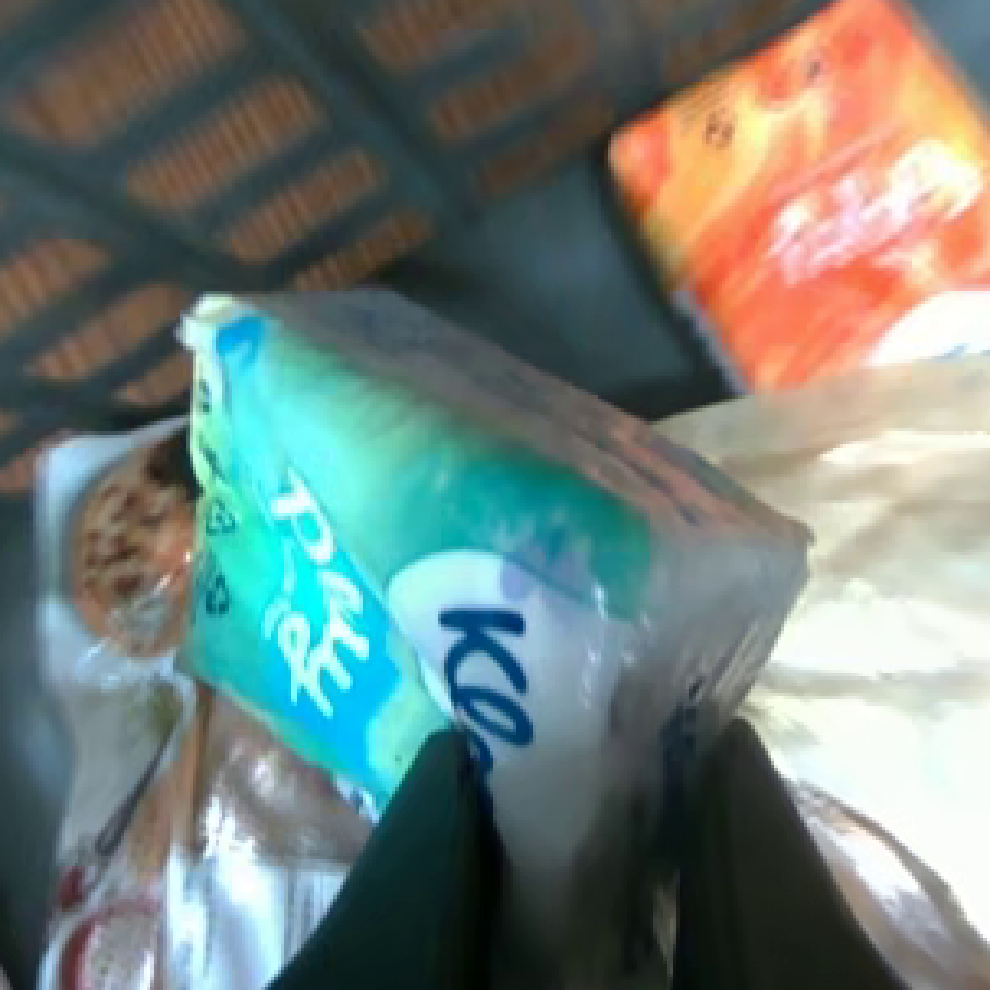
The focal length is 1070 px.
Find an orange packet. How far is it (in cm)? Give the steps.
Pixel: (841, 210)
Opposite edges: (744, 62), (924, 357)
Apparent span = √((924 - 744)² + (357 - 62)²) = 346 px
True span ≈ 5.2 cm
Distance = focal length × true span / apparent span = 1070 × 5.2 / 346 = 16.1 cm
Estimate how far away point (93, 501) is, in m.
0.173
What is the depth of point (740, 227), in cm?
16.2
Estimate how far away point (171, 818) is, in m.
0.170
